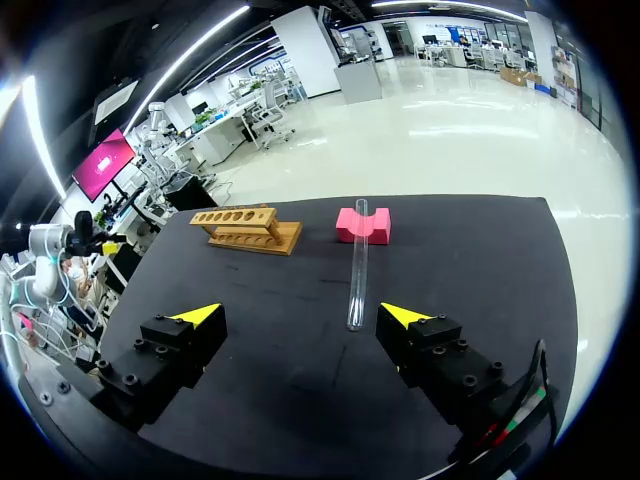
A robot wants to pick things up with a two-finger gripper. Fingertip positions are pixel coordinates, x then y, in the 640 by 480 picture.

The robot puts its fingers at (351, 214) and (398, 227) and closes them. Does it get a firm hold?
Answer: Yes

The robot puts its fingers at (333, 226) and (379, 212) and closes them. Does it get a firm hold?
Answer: Yes

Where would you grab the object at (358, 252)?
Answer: [[345, 244], [371, 210]]

